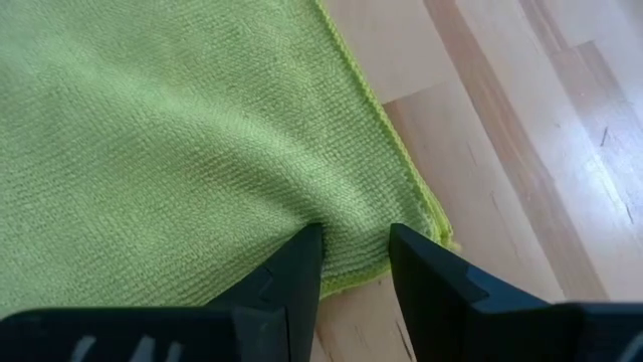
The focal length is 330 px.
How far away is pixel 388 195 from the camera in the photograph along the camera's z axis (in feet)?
0.357

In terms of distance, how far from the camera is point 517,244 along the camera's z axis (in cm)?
11.3

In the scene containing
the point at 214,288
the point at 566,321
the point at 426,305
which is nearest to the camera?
the point at 566,321

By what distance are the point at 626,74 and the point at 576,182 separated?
0.049m

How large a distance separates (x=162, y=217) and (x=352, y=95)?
0.076 m

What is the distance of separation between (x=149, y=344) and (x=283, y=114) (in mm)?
88

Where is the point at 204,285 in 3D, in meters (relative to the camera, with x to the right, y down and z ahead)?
(-0.037, 0.031, 0.100)

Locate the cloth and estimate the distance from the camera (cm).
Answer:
(351, 236), 10.5 cm

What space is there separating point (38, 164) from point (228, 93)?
66mm

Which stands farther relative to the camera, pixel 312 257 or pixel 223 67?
pixel 223 67

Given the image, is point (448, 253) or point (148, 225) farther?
point (148, 225)

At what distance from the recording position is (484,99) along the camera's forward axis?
0.376ft

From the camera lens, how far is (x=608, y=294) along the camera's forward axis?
115 mm

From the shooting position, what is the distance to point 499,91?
0.116m

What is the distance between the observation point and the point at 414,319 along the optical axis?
8.4 centimetres

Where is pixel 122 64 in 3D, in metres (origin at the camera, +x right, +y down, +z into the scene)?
(-0.071, -0.041, 0.114)

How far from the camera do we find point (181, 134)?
10.7 centimetres

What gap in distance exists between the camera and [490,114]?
0.114m
